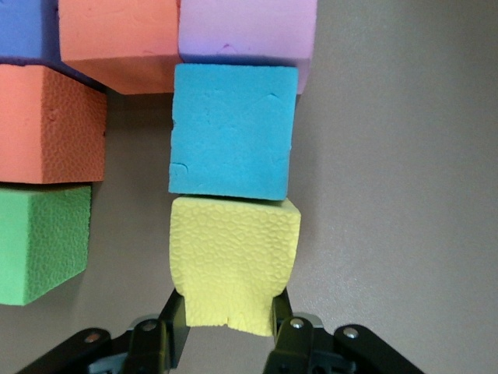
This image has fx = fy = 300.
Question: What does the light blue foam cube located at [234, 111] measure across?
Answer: About 2.2 inches.

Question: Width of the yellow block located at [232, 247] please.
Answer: About 2.1 inches.

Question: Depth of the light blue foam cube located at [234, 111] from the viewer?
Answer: About 5.5 inches.

